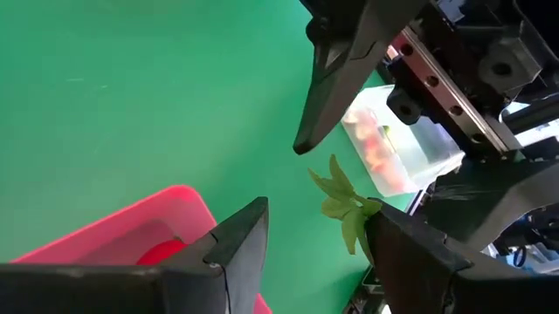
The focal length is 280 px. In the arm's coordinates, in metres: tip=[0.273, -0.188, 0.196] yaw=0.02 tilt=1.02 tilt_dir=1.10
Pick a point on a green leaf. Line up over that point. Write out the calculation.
Green leaf: at (348, 188)
Where the gripper would land: (154, 269)
Offset right in the picture ≈ 0.013 m
Offset up in the picture ≈ 0.009 m
Picture right, in the arm's axes = (cos(yaw), sin(yaw)) = (cos(0.02), sin(0.02)) = (1.000, 0.020)
Picture up, in the arm's axes = (-sin(yaw), cos(yaw)) = (-0.020, 1.000)
Move = offset right × picture right + offset up × picture up = 0.013 × (1.000, 0.020) + 0.009 × (-0.020, 1.000) = (0.013, 0.009) m
Goal = tip + move = (0.273, -0.188) + (0.013, 0.009) = (0.286, -0.179) m
Length of the move = √(0.013² + 0.009²) = 0.016 m
Already lined up (within 0.02 m)? 0.016 < 0.02, so yes
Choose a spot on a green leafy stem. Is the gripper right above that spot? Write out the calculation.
Green leafy stem: at (346, 206)
Where the gripper would land: (154, 269)
Offset right in the picture ≈ 0.012 m
Offset up in the picture ≈ 0.002 m
Picture right, in the arm's axes = (cos(yaw), sin(yaw)) = (cos(0.02), sin(0.02)) = (1.000, 0.020)
Picture up, in the arm's axes = (-sin(yaw), cos(yaw)) = (-0.020, 1.000)
Move = offset right × picture right + offset up × picture up = 0.012 × (1.000, 0.020) + 0.002 × (-0.020, 1.000) = (0.012, 0.002) m
Goal = tip + move = (0.273, -0.188) + (0.012, 0.002) = (0.285, -0.186) m
Length of the move = √(0.012² + 0.002²) = 0.012 m
Lined up (within 0.02 m)? 0.012 < 0.02, so yes
